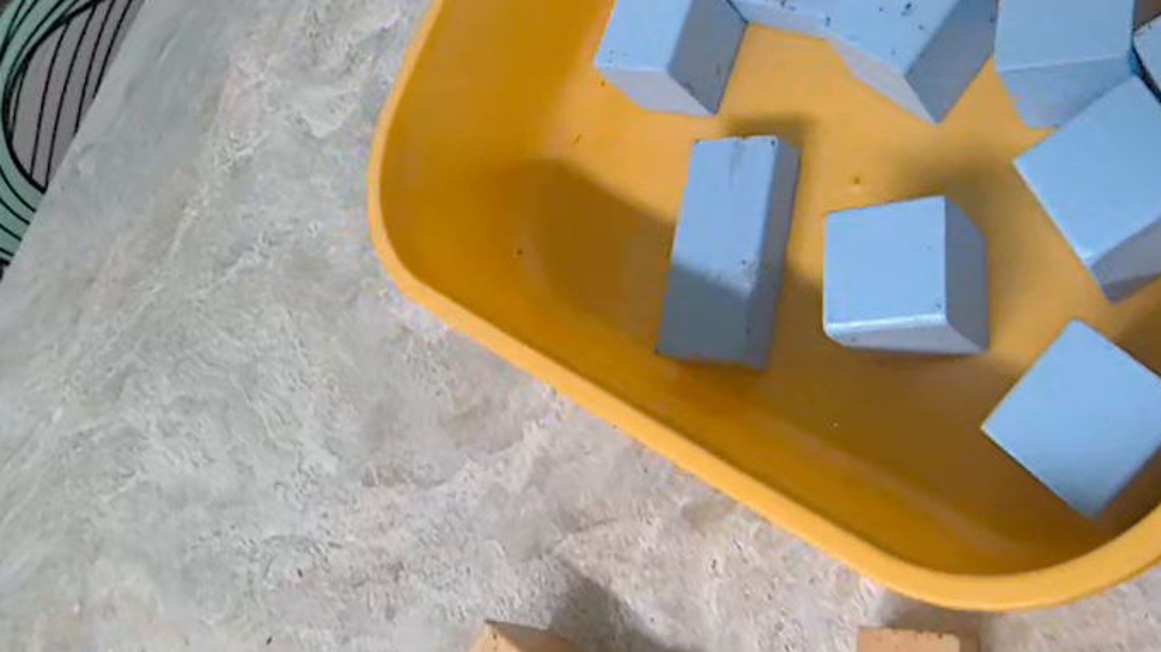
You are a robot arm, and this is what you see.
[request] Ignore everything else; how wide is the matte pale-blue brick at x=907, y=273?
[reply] approximately 3.8 cm
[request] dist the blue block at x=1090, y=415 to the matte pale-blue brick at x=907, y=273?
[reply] approximately 5.0 cm
